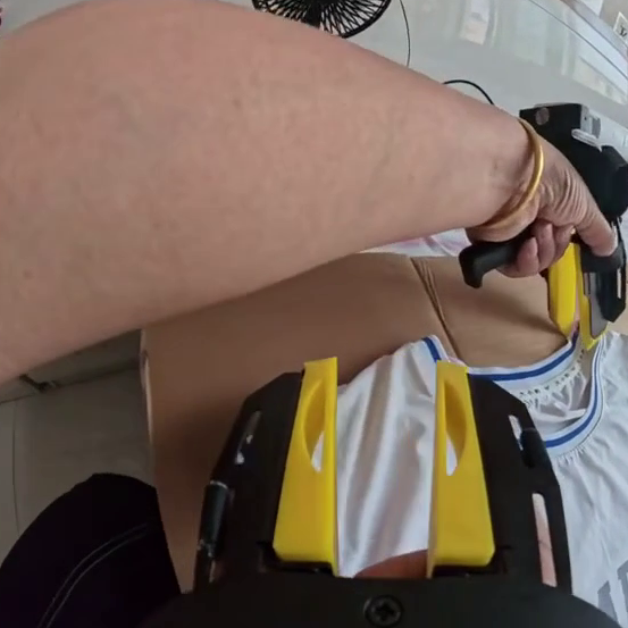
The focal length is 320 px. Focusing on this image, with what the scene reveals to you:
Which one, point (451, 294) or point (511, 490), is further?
point (451, 294)

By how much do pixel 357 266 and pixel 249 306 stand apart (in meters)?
0.122

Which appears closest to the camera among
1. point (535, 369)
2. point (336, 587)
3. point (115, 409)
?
point (336, 587)

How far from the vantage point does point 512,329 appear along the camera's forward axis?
324 mm

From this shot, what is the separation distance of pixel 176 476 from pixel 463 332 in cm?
30.1

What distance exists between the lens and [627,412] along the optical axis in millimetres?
271

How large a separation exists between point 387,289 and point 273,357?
14.1 centimetres

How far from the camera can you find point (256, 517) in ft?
0.204

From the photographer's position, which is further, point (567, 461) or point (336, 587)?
point (567, 461)

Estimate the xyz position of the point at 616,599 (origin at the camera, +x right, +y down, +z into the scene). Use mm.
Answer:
(301, 291, 135)

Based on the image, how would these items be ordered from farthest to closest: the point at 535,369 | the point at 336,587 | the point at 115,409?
the point at 115,409, the point at 535,369, the point at 336,587

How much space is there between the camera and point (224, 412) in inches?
9.46

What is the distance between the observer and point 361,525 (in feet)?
0.617

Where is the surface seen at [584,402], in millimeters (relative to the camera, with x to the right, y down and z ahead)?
(312, 94, 272)

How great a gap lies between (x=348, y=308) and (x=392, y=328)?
47 millimetres

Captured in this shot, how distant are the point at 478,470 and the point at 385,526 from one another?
16.8cm

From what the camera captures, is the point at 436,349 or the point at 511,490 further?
the point at 436,349

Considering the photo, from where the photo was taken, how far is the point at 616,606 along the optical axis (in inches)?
5.10

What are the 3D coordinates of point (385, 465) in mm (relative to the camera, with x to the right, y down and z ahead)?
(51, 111, 214)

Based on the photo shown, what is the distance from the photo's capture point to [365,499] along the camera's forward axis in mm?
199

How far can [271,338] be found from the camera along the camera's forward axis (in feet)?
0.919

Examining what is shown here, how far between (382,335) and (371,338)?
0.037 feet

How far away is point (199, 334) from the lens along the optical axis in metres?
0.279
